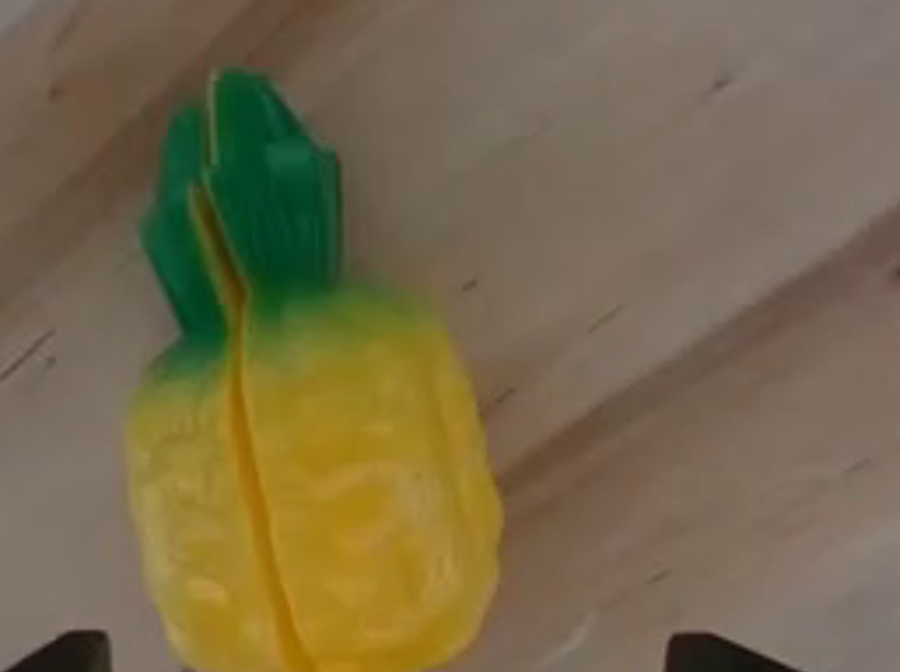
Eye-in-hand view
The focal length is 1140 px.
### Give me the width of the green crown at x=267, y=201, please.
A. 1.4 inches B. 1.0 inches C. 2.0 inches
B

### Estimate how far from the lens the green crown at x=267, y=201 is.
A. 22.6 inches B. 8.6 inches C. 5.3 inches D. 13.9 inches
C

